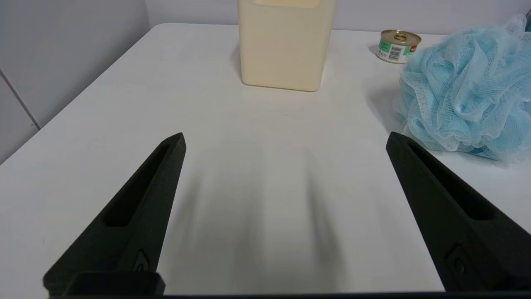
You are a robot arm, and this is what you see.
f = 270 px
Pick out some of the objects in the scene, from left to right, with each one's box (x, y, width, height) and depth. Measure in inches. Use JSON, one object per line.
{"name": "cream plastic container", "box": [238, 0, 98, 91], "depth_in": 12.7}
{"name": "small tin can", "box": [376, 29, 45, 35], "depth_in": 17.2}

